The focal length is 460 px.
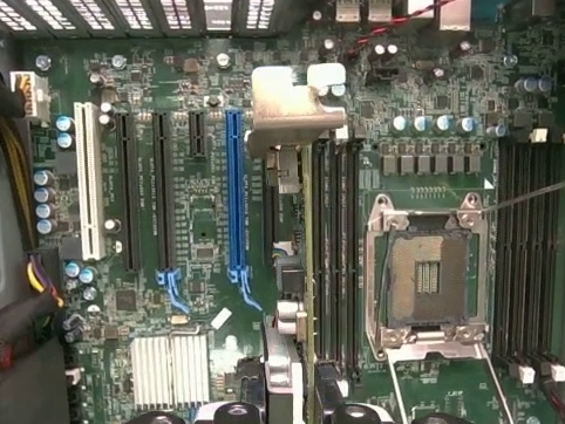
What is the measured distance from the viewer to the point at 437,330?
284mm

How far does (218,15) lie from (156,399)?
21.7 cm

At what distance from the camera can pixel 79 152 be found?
24.7cm

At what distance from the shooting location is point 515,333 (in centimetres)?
28.8

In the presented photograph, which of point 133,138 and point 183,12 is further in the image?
point 133,138

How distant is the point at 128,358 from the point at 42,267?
0.249 ft

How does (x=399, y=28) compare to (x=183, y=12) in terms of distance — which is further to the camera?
(x=399, y=28)

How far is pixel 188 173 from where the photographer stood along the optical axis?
265 mm

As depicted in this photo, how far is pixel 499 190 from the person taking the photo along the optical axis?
0.286m

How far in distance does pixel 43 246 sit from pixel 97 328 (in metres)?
0.057

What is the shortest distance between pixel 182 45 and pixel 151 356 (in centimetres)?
18.0

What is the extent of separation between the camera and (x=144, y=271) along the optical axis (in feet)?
0.871

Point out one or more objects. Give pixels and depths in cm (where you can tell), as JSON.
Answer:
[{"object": "CPU socket", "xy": [423, 273], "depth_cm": 28.3}, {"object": "gpu", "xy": [290, 301]}]

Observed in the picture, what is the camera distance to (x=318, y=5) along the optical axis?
0.261 m

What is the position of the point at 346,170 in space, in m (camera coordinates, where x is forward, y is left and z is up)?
(0.275, -0.037, 0.024)

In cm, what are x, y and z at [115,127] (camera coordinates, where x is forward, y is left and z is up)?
(25.3, 9.2, 4.7)

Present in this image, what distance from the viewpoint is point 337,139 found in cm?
25.8

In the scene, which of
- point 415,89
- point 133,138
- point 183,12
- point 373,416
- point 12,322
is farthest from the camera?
point 415,89
